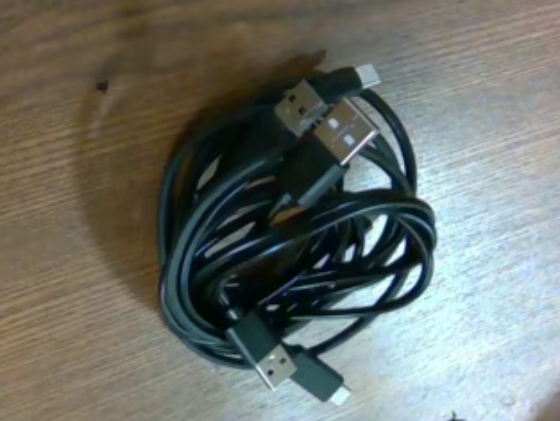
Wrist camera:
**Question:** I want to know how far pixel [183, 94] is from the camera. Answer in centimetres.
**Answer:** 19 cm

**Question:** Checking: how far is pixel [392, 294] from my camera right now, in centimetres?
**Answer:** 23 cm

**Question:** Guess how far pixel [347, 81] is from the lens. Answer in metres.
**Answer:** 0.20 m

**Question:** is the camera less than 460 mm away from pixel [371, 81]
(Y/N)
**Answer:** Y

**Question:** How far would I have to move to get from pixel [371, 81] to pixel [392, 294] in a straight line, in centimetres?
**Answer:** 8 cm

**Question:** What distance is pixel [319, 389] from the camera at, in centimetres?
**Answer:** 22 cm

